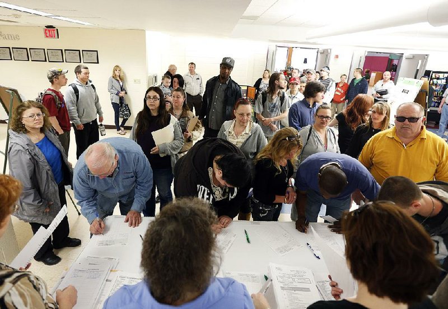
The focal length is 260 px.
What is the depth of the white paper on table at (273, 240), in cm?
176.7
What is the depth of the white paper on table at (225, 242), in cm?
173.5
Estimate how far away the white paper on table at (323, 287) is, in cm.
139.3
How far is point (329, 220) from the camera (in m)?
1.98
